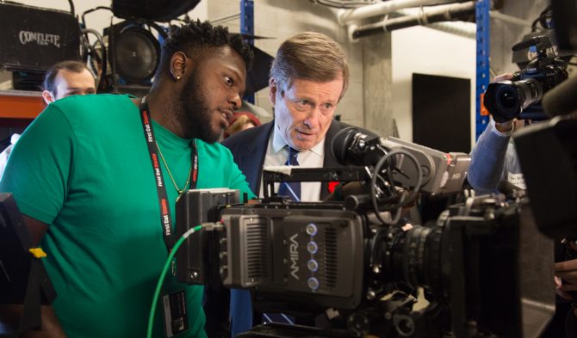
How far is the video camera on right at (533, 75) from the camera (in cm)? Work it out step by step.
Edges: (547, 33), (501, 123)
Actual size ≈ 27.9 cm
Apparent size = √((547 - 501)² + (123 - 33)²) = 101 px
Focal length ≈ 530 px
Depth = focal length · actual size / apparent size = 530 · 27.9 / 101 = 146.4 cm
